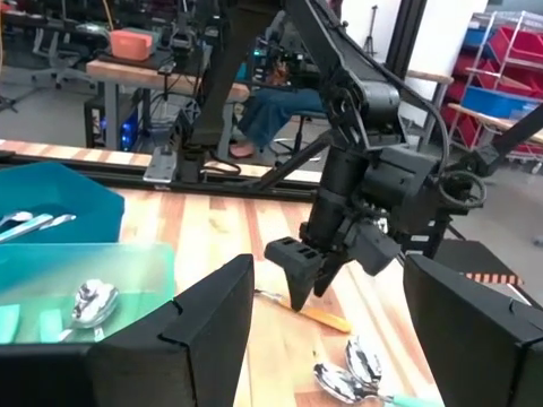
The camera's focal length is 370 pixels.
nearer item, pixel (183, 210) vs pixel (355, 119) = Pixel (355, 119).
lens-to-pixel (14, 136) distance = 278.5 centimeters.
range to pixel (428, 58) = 372.6 centimeters.
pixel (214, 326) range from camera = 7.1 centimeters.
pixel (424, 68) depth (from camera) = 375.0 centimeters.
